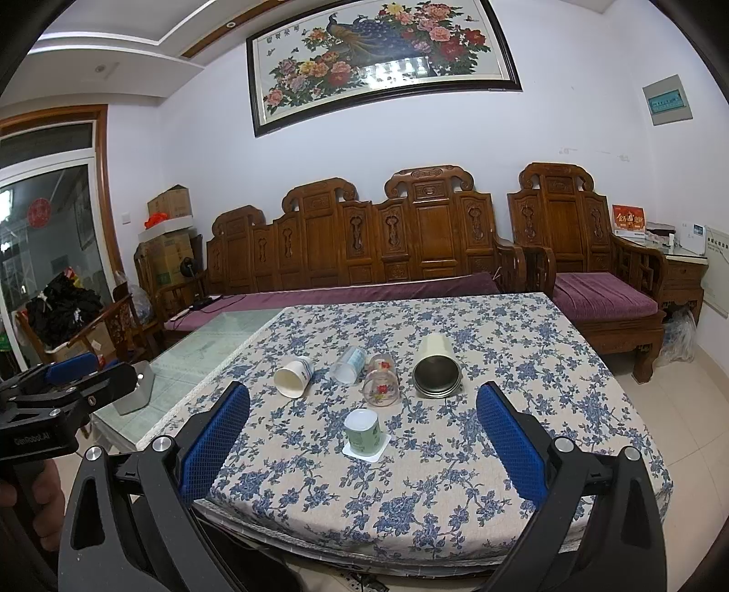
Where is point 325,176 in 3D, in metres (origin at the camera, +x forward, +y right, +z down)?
(1.661, -0.246, -0.842)

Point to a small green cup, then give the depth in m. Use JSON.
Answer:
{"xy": [363, 431], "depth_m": 0.370}

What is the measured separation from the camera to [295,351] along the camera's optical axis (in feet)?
2.46

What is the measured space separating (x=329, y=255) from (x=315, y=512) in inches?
61.64

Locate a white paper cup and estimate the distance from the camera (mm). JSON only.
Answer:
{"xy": [293, 376], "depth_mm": 545}

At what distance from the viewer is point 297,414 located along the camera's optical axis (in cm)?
50.4

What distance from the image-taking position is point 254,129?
1637mm

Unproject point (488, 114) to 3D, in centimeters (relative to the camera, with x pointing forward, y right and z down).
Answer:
(125.7, 74.3, -114.6)

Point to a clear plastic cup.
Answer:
(349, 364)

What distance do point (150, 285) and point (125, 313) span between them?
0.59 m

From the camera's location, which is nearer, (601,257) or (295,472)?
(295,472)

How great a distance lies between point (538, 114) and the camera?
114.6 centimetres

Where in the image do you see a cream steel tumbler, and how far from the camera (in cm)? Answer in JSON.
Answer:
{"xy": [438, 367], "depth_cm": 50.8}

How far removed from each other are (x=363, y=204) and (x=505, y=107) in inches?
43.79

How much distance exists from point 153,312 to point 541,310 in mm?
2288

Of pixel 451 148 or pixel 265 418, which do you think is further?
pixel 451 148

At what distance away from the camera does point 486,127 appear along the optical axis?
129.1cm

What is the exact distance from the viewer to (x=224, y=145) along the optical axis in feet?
5.71

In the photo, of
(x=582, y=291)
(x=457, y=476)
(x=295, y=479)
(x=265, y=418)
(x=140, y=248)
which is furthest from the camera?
(x=140, y=248)

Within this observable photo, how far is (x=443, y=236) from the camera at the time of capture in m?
1.52

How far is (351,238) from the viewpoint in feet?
5.51
